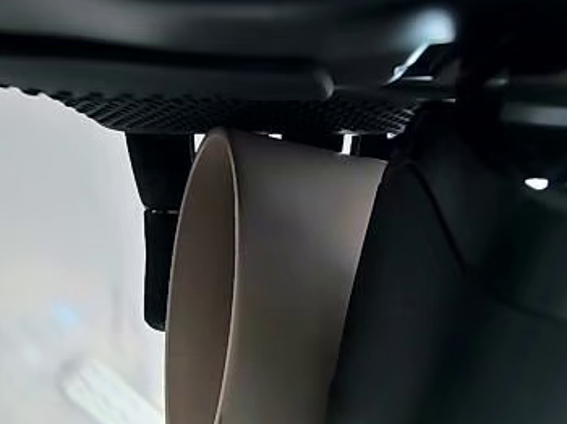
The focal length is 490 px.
> Looking at this photo, what's the depth of the point at (281,253)? Reply in plain English.
I'd say 9.1cm.
> If you stretched a string from the point at (38,314) straight to the point at (7,371), how long would it be? Reply in plain English.
I'd say 8.8cm.
> How far is the point at (345,395) from the point at (264,314)? Reply in plain English.
Around 2.0cm, point to point.
> Compute the depth of the point at (38,314) in camera coordinates. Reply in plain English.
The depth is 74.9cm.
> What's the range from the camera to the point at (264,314)? Reply in plain English.
Around 8.8cm.
> I need the actual distance from the point at (281,253) to the point at (334,382), not the on-screen one. Reply in plain English.
It comes to 2.5cm.
> Can you tell if the point at (345,395) is more than 4cm away from the camera? True or false?
True.
